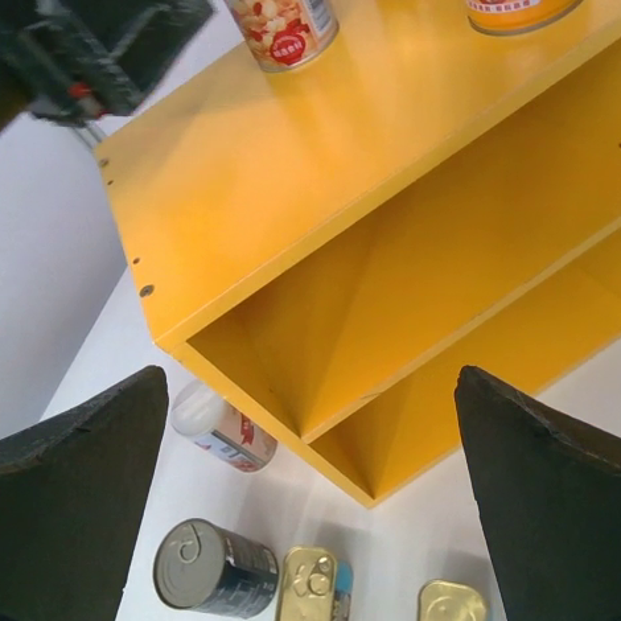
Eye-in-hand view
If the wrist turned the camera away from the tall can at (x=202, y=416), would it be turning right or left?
Right.
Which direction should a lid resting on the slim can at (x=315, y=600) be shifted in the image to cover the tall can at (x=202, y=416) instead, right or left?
Left.
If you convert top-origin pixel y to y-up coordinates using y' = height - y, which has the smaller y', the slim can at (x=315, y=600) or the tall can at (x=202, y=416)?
The slim can.
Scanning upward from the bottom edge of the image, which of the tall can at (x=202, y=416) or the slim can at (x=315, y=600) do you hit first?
The slim can.
